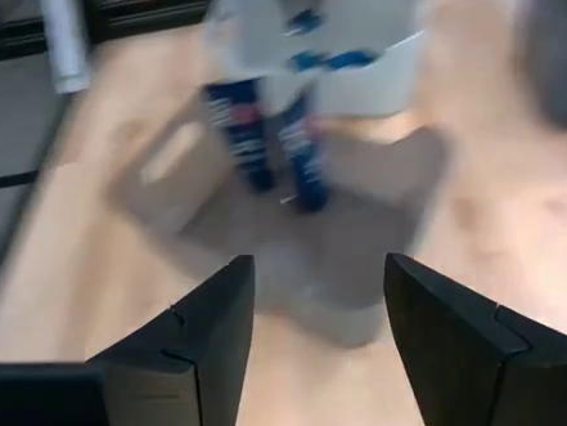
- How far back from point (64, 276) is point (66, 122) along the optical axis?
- 13.0 cm.
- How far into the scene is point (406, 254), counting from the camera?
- 29.4 cm.
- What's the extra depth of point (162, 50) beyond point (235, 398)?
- 44.7 cm.
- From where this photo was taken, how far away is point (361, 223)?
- 32.2 cm.
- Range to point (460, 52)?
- 43.5 cm.
